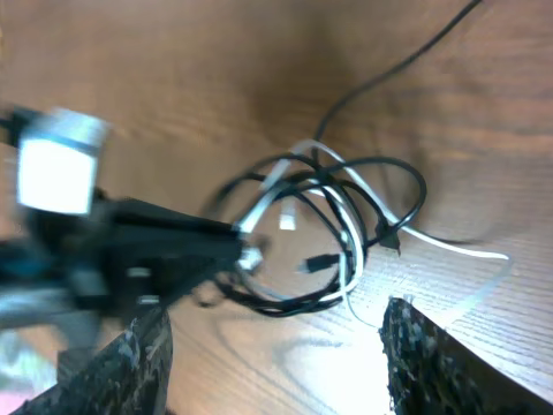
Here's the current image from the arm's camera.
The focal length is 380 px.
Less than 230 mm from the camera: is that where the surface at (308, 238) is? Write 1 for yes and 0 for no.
0
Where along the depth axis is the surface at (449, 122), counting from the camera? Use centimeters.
It's 30 cm away.
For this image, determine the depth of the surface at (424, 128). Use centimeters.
Roughly 31 cm.
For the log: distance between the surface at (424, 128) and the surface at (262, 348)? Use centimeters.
Best guess: 28 cm.
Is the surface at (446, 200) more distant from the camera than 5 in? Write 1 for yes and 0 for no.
1
